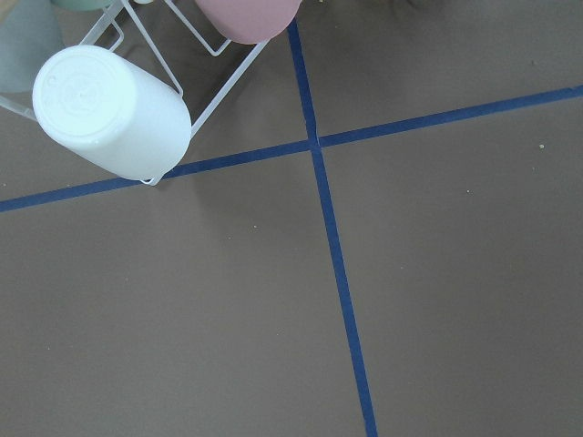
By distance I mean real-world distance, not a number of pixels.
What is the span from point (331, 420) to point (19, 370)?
0.29 m

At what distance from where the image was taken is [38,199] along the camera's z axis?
1.293 feet

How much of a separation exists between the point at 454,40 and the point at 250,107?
193 mm

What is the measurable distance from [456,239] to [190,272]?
24.2 centimetres

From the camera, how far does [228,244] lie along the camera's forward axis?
1.270 feet

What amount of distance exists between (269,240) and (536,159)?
0.823 ft

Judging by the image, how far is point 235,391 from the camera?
0.39 m

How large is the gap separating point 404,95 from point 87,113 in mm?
268

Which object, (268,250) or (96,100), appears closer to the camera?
(96,100)

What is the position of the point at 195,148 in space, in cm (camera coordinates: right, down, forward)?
(-8.9, -6.6, 38.9)

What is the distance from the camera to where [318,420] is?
383mm

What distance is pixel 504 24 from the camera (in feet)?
1.25

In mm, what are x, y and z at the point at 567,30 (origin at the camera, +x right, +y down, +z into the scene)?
(247, -172, 378)

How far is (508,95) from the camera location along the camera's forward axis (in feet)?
1.25

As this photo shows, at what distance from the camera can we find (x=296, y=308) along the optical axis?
384 mm

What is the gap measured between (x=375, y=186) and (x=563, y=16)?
22.7cm

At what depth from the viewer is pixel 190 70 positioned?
15.32 inches

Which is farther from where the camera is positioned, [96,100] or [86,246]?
[86,246]

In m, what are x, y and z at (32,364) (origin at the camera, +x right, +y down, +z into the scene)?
(-0.241, 0.134, 0.392)

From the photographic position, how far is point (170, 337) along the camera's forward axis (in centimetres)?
38.8

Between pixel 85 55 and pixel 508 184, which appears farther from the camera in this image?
pixel 508 184
